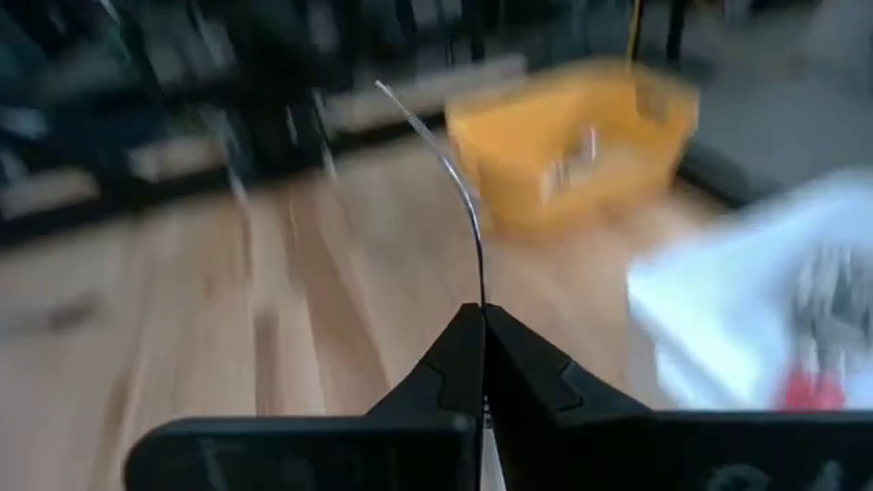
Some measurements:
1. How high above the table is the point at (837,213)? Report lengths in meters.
approximately 0.064 m
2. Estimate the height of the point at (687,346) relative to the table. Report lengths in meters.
approximately 0.083 m
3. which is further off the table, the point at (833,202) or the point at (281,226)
the point at (833,202)
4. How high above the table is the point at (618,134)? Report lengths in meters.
approximately 0.019 m
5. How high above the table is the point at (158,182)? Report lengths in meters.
approximately 0.026 m
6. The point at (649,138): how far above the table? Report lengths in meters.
approximately 0.031 m
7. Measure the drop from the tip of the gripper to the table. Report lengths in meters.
approximately 0.168 m
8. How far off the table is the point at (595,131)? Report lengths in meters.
approximately 0.015 m
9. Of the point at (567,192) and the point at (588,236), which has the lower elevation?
the point at (588,236)
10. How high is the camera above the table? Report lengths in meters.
approximately 0.253 m
